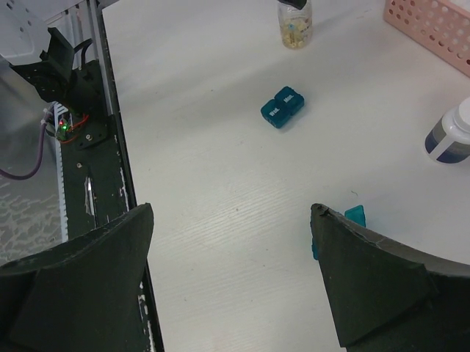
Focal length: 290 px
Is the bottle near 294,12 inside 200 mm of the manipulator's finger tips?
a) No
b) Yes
a
